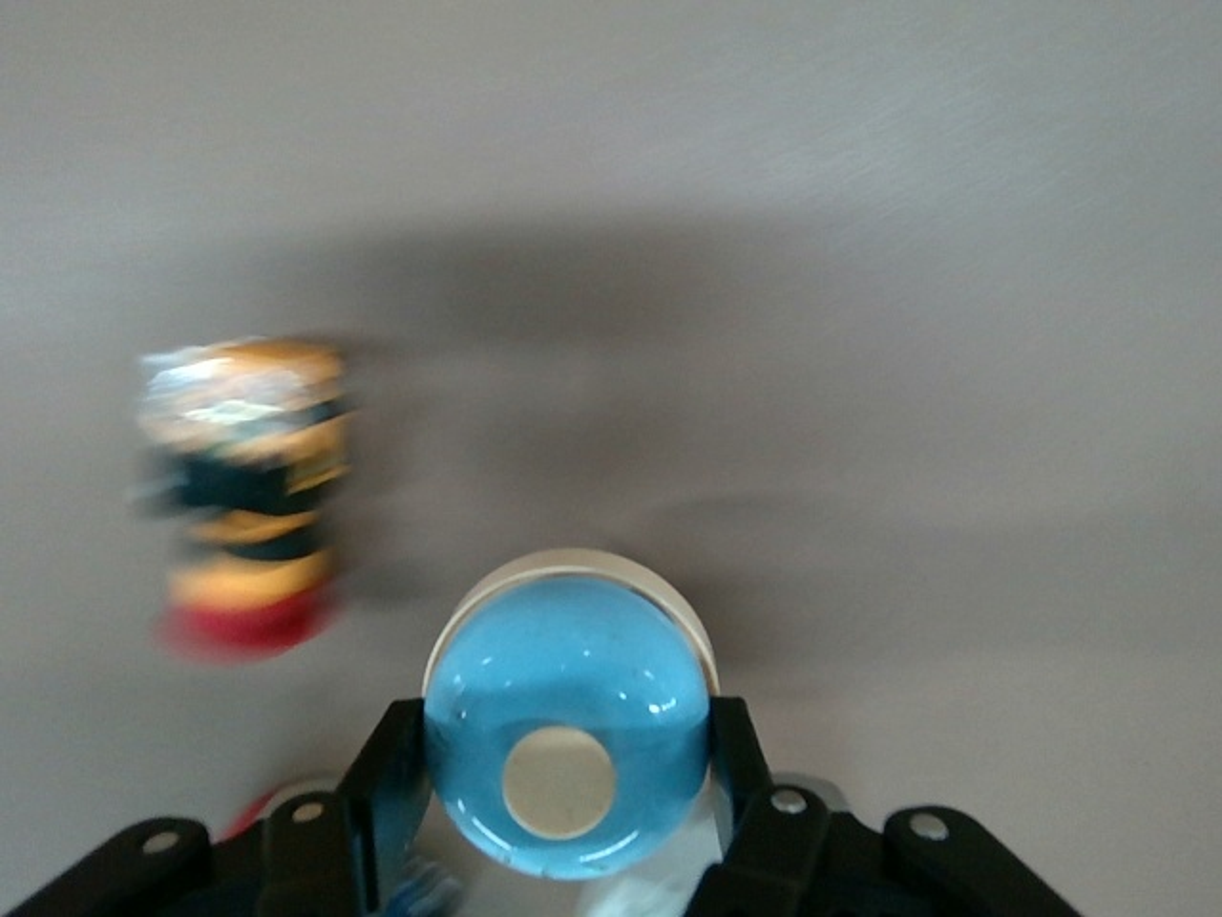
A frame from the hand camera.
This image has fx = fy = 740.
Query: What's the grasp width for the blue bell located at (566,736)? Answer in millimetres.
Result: roughly 53 millimetres
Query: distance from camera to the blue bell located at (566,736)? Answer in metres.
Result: I'd estimate 0.127 metres.
